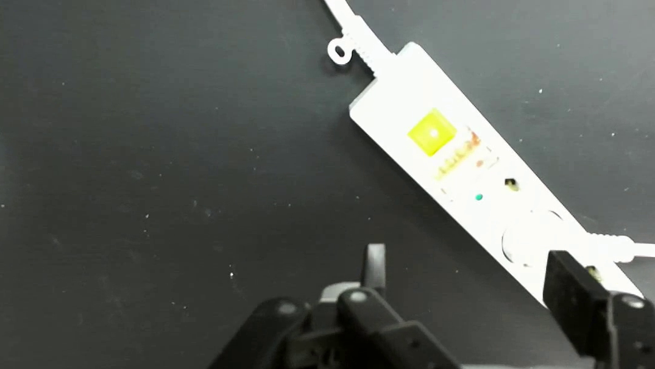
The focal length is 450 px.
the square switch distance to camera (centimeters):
26.4
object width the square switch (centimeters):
2.3
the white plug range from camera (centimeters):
26.5
